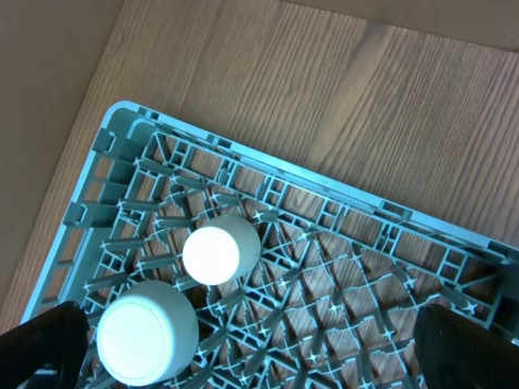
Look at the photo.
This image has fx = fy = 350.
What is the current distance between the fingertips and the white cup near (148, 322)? 32.6 centimeters
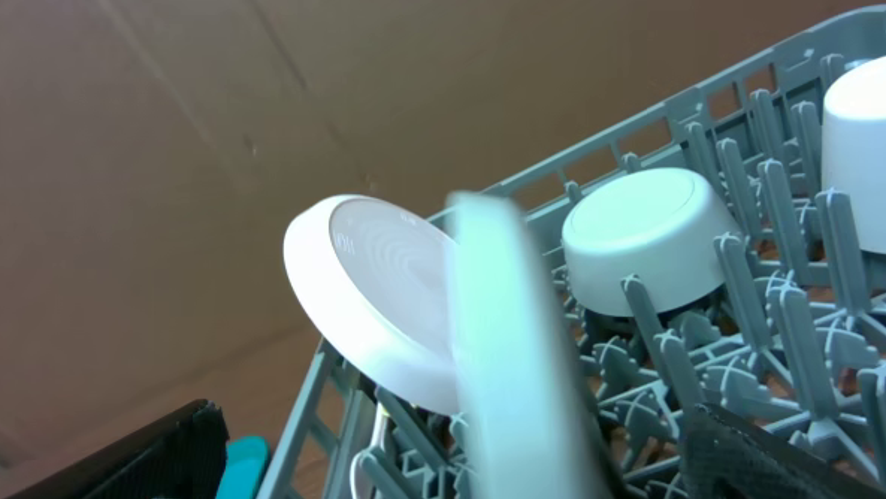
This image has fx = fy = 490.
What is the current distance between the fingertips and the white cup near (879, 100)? 26.4 centimeters
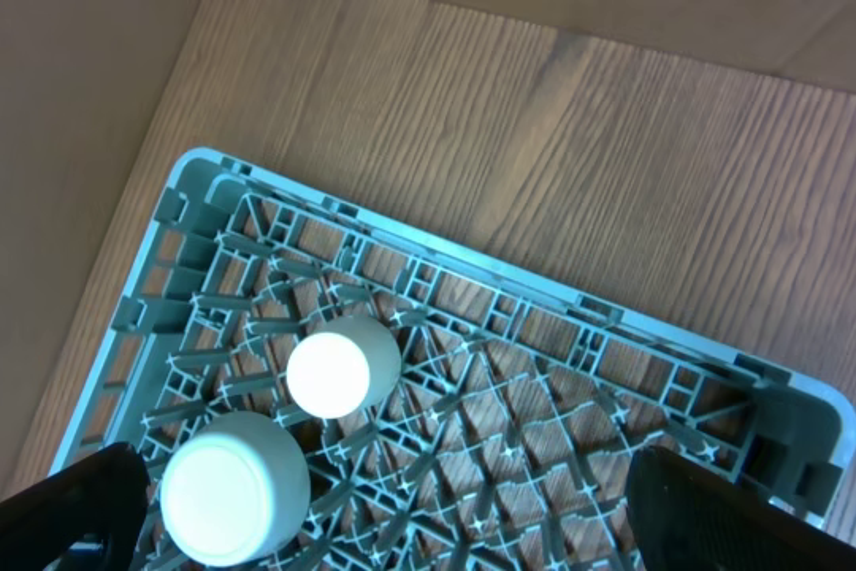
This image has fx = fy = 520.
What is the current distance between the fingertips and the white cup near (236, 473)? 32.6 centimeters
